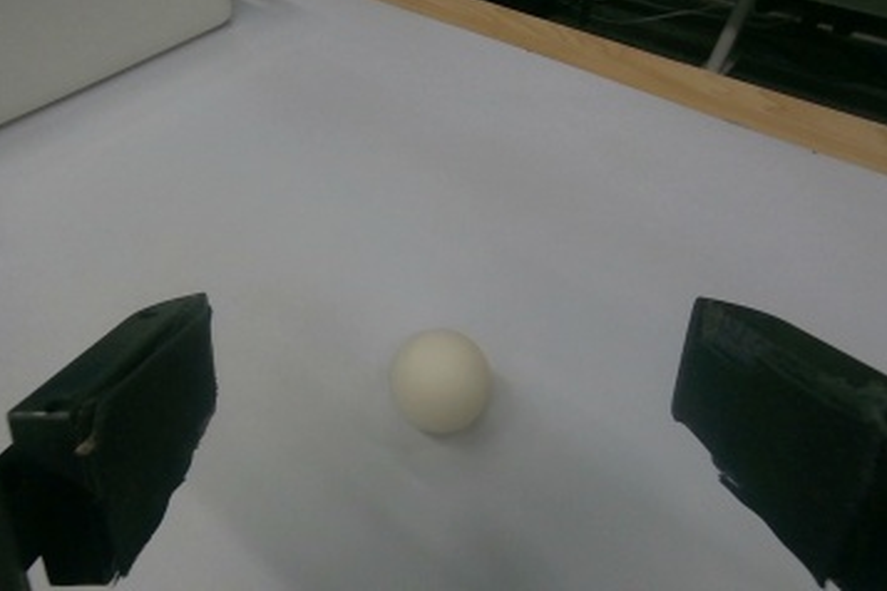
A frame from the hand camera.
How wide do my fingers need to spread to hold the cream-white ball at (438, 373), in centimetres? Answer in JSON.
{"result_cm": 3.8}
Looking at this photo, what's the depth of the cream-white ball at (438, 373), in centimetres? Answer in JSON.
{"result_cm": 19.7}
